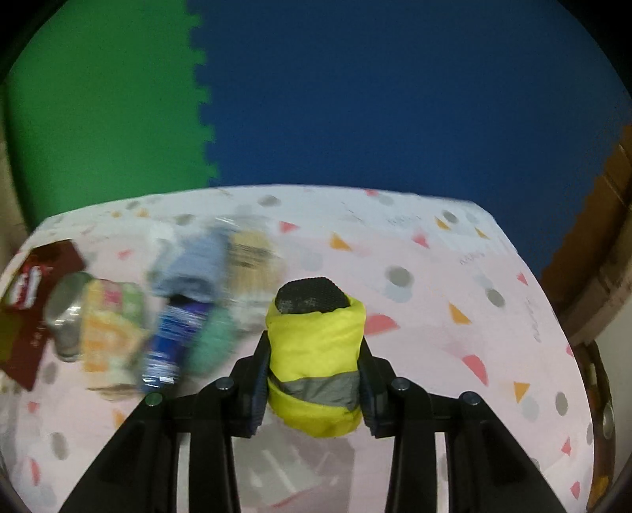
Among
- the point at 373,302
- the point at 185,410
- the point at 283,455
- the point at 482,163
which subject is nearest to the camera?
the point at 185,410

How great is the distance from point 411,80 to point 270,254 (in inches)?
13.99

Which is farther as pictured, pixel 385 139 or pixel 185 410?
pixel 385 139

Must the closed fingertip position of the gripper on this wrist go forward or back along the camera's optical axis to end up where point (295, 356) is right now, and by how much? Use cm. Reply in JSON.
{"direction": "back", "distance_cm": 3.7}

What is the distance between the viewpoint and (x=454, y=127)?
0.320m

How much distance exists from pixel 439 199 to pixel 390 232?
7.00 inches

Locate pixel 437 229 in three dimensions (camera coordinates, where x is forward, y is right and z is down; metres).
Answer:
(0.343, 0.200, -0.067)

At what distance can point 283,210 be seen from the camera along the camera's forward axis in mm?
352

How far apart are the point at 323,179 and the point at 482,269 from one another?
301 millimetres

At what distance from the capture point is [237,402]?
0.072m

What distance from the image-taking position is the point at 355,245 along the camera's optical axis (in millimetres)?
305

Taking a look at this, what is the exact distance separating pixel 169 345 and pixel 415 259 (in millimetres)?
286

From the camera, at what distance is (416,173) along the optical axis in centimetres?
39.0

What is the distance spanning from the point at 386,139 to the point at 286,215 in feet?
0.713

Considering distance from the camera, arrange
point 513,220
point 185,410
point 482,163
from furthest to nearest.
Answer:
point 513,220 > point 482,163 > point 185,410

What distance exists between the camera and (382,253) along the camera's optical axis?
296 mm

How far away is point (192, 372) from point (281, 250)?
175 mm

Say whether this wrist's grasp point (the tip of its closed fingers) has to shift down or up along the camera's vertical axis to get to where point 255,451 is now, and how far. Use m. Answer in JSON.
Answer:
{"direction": "down", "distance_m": 0.095}

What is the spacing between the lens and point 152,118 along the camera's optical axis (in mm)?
309

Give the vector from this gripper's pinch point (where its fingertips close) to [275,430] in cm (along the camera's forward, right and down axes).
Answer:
(2.3, -2.8, 8.2)

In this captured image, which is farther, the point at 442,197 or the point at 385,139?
the point at 442,197

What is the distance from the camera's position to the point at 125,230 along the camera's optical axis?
322 millimetres

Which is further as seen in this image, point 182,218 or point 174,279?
point 182,218

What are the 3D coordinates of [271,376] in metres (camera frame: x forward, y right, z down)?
(0.092, -0.016, 0.042)

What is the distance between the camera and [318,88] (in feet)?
0.978

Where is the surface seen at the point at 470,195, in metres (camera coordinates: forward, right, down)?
(0.410, 0.332, -0.159)

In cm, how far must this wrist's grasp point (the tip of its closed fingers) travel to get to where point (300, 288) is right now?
2.9
